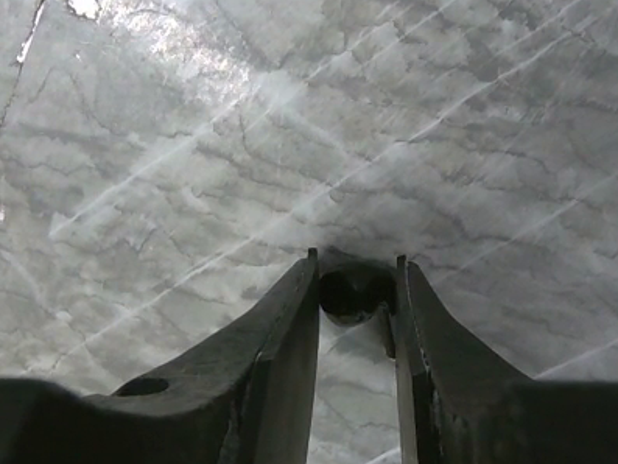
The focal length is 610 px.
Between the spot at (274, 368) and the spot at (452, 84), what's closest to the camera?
the spot at (274, 368)
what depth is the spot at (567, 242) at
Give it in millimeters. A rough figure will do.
140 mm
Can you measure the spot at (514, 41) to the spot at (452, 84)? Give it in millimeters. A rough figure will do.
16 mm
